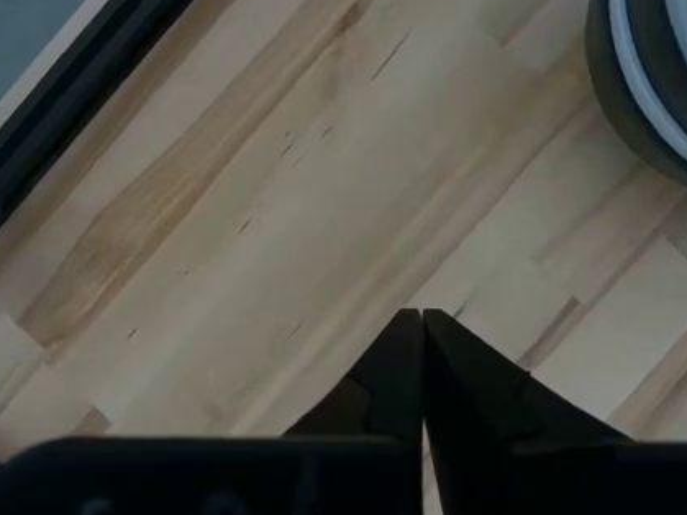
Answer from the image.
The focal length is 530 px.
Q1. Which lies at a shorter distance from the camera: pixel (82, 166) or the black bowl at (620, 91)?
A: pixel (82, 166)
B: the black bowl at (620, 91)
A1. B: the black bowl at (620, 91)

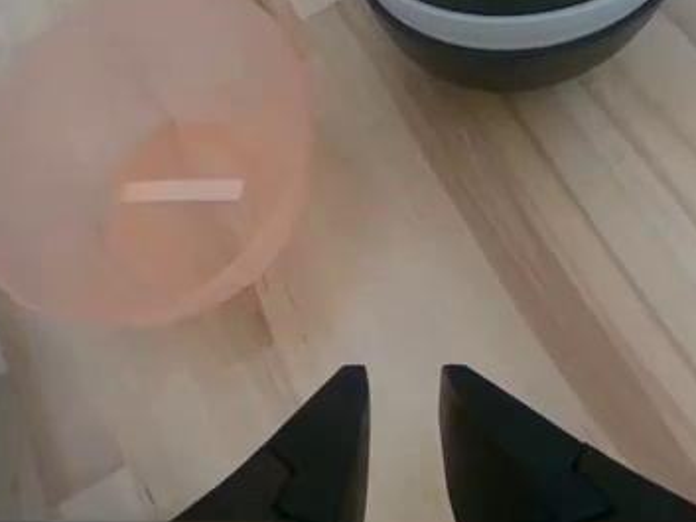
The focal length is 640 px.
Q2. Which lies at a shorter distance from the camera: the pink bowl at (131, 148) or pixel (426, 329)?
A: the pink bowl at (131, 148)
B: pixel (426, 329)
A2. B: pixel (426, 329)

